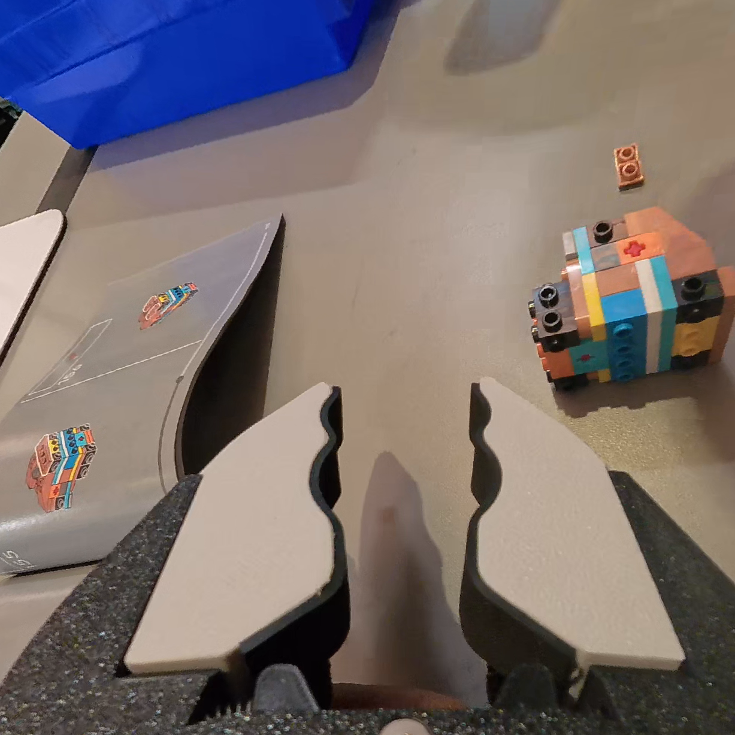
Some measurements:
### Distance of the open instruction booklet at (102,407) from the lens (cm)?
19.5 centimetres.

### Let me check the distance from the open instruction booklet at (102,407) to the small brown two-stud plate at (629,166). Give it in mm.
213 millimetres.

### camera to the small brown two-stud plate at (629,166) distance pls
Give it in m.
0.171 metres.

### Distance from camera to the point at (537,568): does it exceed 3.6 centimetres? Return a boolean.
True

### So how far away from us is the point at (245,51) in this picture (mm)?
306 millimetres.

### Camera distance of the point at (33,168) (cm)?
47.7 centimetres.

